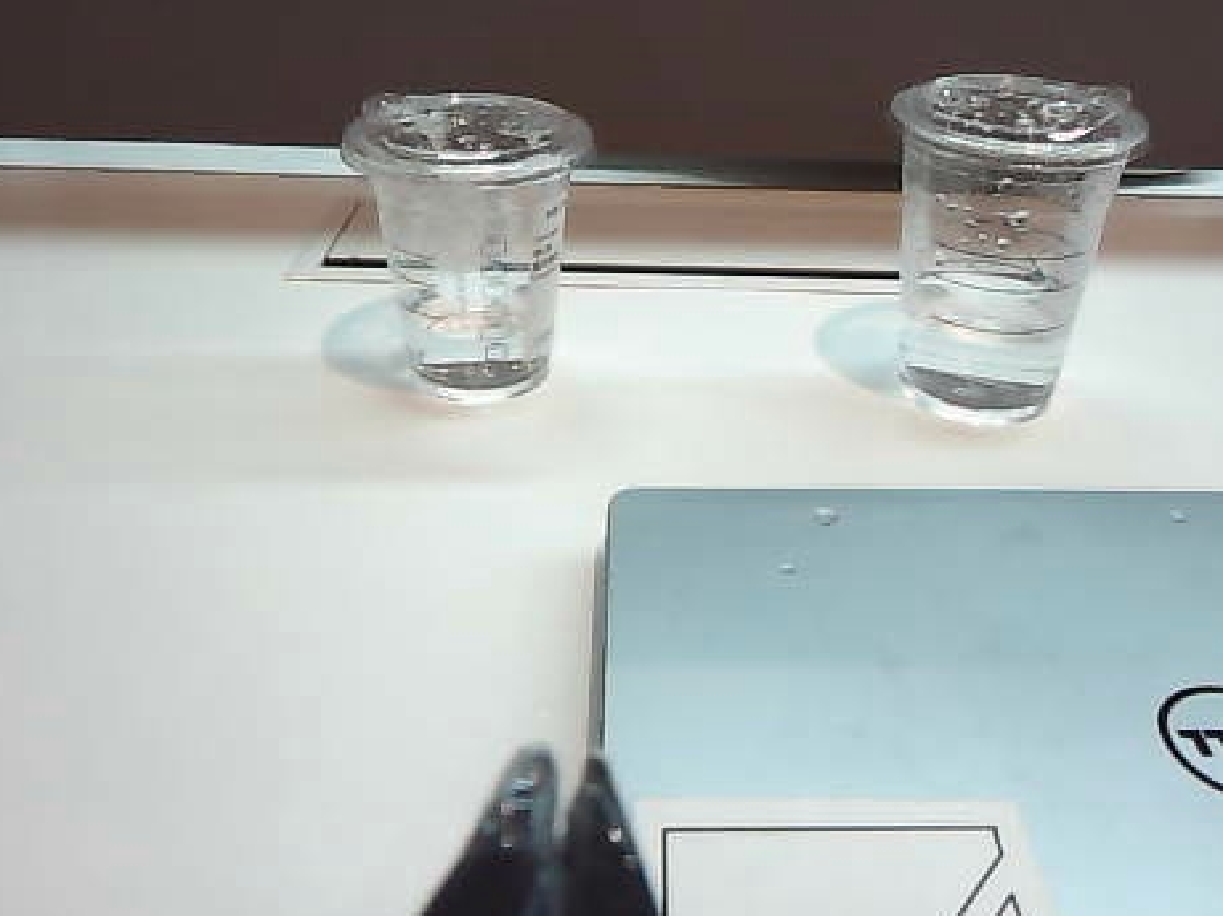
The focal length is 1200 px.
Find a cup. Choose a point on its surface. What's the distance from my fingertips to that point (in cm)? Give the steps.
Where the fingertips would meet: pixel (565, 799), depth ≈ 9.5 cm
Cup: pixel (1012, 155), depth ≈ 43.3 cm
Forward = object depth - fingertip depth = 43.3 - 9.5 = 33.8 cm
Right of the fingertips ≈ 12.8 cm
Down from the fingertips ≈ -9.6 cm
Total distance = √(forward² + right² + down²) = √(33.8² + 12.8² + (-9.6)²) = 37.4 cm
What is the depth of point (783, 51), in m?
0.690
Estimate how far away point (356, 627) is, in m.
0.367
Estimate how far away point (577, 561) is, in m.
0.400
